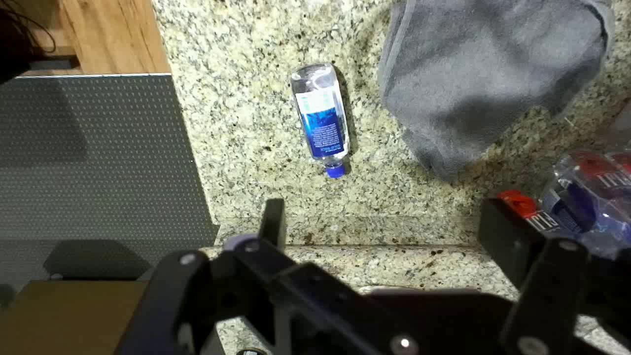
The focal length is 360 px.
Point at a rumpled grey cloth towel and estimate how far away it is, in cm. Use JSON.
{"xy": [488, 74], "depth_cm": 48.5}
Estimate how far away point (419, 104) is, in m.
0.488
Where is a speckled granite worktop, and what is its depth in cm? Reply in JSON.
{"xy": [246, 123], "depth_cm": 58.3}
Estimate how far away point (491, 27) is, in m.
0.469
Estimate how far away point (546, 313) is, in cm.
7.9
